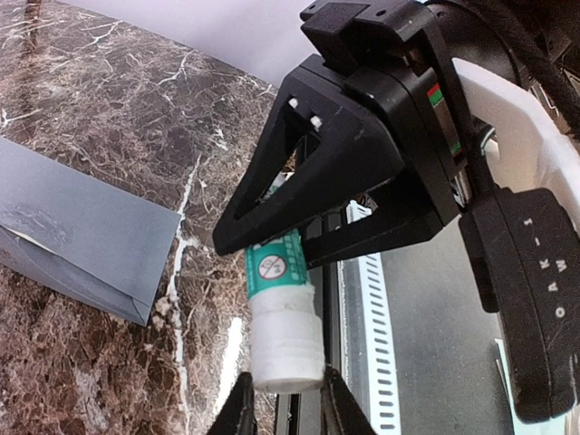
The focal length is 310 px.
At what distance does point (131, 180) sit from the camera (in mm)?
264

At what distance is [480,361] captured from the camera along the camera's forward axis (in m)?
0.341

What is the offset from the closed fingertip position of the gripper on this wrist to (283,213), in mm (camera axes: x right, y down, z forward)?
(-2, -56, 8)

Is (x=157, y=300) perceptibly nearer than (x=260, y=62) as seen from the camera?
Yes

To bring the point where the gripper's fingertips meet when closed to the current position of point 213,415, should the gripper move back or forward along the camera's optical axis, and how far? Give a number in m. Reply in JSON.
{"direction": "forward", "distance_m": 0.081}

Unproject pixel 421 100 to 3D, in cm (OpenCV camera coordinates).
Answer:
(3.7, -3.2, 7.4)

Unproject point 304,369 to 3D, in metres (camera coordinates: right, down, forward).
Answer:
(0.006, 0.043, 0.081)

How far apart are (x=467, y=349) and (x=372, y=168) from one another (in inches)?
15.34

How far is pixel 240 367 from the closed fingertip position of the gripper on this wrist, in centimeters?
12.9

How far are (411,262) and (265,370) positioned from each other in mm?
371

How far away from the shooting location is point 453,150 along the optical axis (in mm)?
90

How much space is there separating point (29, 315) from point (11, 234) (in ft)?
0.211

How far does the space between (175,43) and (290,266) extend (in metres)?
0.576

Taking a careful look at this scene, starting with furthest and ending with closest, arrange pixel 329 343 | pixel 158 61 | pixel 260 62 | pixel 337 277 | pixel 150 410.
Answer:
pixel 260 62 > pixel 158 61 > pixel 337 277 > pixel 329 343 > pixel 150 410

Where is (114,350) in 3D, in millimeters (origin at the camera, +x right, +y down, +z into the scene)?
(-108, 85, 169)

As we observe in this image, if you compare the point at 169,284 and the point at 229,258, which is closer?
the point at 169,284

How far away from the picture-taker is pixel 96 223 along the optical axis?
8.47 inches

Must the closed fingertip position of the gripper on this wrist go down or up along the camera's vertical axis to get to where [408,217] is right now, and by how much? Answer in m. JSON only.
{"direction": "up", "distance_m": 0.054}

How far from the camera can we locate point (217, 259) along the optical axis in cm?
25.8

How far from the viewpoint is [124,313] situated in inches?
7.35

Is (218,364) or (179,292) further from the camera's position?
(179,292)

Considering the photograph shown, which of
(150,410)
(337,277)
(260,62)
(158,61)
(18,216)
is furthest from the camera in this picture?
(260,62)

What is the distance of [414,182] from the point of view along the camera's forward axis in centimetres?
10.1

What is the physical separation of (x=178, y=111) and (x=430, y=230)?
349 millimetres

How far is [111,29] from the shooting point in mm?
438

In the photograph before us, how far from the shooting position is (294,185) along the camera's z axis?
0.317ft

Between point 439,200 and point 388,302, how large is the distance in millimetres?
255
